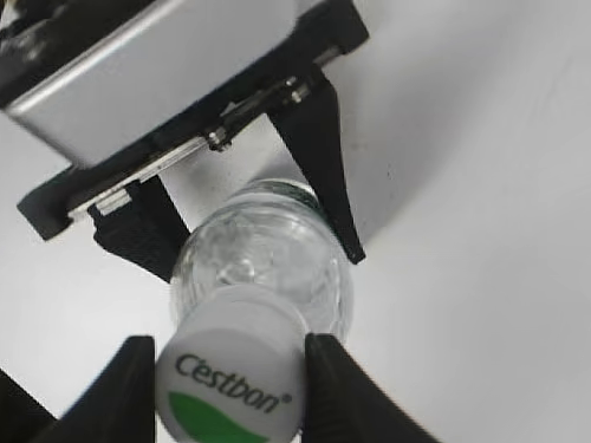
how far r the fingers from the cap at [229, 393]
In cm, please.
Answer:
1.7
